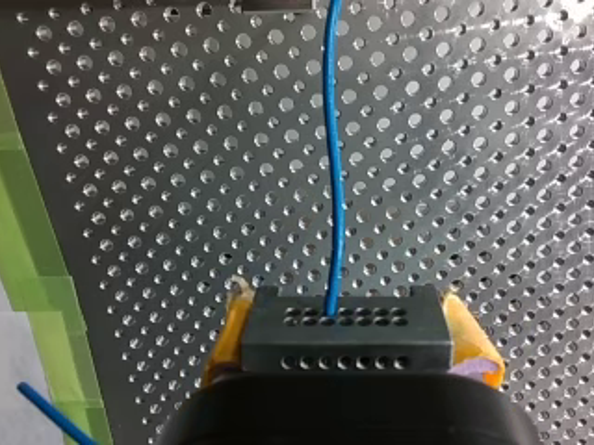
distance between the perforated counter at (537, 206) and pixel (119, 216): 28.3 centimetres
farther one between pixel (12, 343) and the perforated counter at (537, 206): pixel (12, 343)
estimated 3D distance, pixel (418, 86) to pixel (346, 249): 11.9 centimetres
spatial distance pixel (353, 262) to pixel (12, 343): 26.7 centimetres
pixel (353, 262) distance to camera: 39.1 centimetres
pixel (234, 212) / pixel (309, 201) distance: 5.2 centimetres
